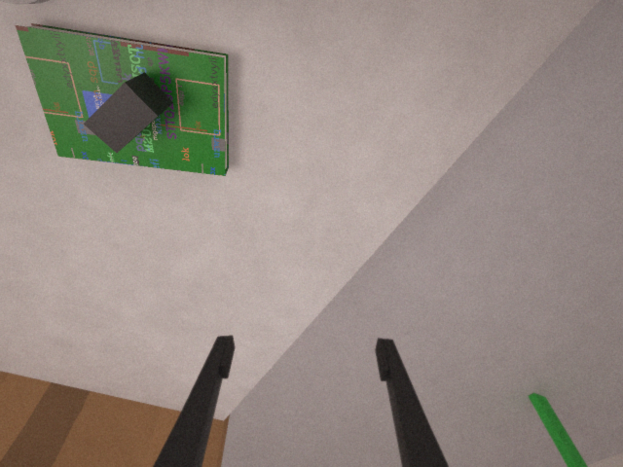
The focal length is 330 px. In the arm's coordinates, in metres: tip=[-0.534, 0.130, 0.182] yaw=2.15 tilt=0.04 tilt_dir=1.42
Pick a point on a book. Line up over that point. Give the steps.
Book: at (102, 68)
Where the gripper would land: (302, 133)
Gap right in the image ≈ -0.179 m
Gap up in the image ≈ 0.064 m
Image right, in the arm's axes = (cos(yaw), sin(yaw)) = (cos(2.15), sin(2.15)) = (-0.547, 0.837)
Image up, in the arm's axes = (-sin(yaw), cos(yaw)) = (-0.837, -0.547)
Move = gap right * image right + gap up * image up = -0.179 * (-0.547, 0.837) + 0.064 * (-0.837, -0.547) = (0.044, -0.185) m
Goal = tip + move = (-0.534, 0.130) + (0.044, -0.185) = (-0.490, -0.055) m
Distance to move = sqrt(0.044^2 + (-0.185)^2) = 0.190 m
Lined up before the move (within 0.02 m)? 0.190 >= 0.02, so no
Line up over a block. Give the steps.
Block: at (128, 112)
Where the gripper would land: (302, 133)
Gap right in the image ≈ -0.147 m
Gap up in the image ≈ 0.038 m
Image right, in the arm's axes = (cos(yaw), sin(yaw)) = (cos(2.15), sin(2.15)) = (-0.547, 0.837)
Image up, in the arm's axes = (-sin(yaw), cos(yaw)) = (-0.837, -0.547)
Move = gap right * image right + gap up * image up = -0.147 * (-0.547, 0.837) + 0.038 * (-0.837, -0.547) = (0.049, -0.144) m
Goal = tip + move = (-0.534, 0.130) + (0.049, -0.144) = (-0.485, -0.014) m
Distance to move = sqrt(0.049^2 + (-0.144)^2) = 0.152 m
Lined up before the move (within 0.02 m)? 0.152 >= 0.02, so no
